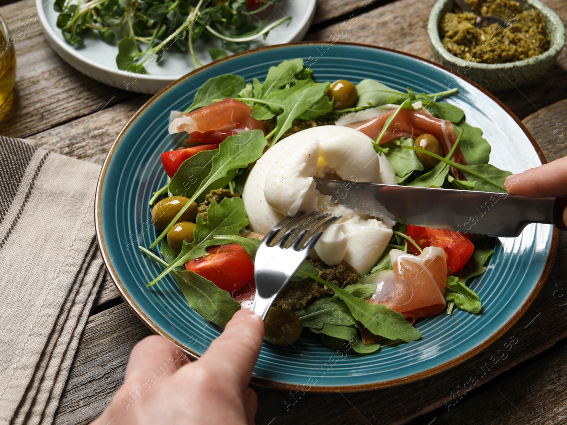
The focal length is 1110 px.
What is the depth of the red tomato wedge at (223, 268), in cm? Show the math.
Opposite edges: (190, 259), (240, 287)
Physical size ≈ 3.2 cm
Size in pixels = sqrt((240 - 190)^2 + (287 - 259)^2) = 57 px
Distance = focal length * physical size / size in pixels = 1110 * 3.2 / 57 = 62.3 cm
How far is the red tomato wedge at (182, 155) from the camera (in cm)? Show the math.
Opposite edges: (168, 176), (218, 144)
Physical size ≈ 3.5 cm
Size in pixels = sqrt((218 - 168)^2 + (176 - 144)^2) = 59 px
Distance = focal length * physical size / size in pixels = 1110 * 3.5 / 59 = 65.8 cm
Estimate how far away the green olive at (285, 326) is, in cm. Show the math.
Opposite edges: (281, 307), (281, 346)
Physical size ≈ 2.1 cm
Size in pixels = 346 - 307 = 39 px
Distance = focal length * physical size / size in pixels = 1110 * 2.1 / 39 = 59.8 cm
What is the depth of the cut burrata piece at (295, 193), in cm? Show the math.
Opposite edges: (245, 183), (396, 183)
Physical size ≈ 8.6 cm
Size in pixels = 396 - 245 = 151 px
Distance = focal length * physical size / size in pixels = 1110 * 8.6 / 151 = 63.2 cm
